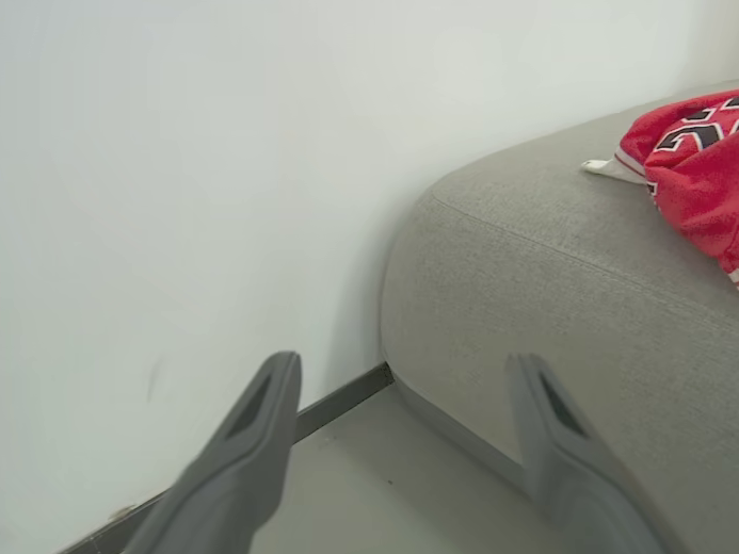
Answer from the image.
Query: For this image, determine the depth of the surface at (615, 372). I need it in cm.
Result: 38.5
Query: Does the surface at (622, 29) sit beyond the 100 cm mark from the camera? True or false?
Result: False
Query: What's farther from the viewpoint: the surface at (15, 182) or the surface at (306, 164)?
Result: surface at (306, 164)
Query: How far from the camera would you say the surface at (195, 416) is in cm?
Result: 54.8
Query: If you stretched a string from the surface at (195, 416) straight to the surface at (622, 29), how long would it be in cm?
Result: 78.4
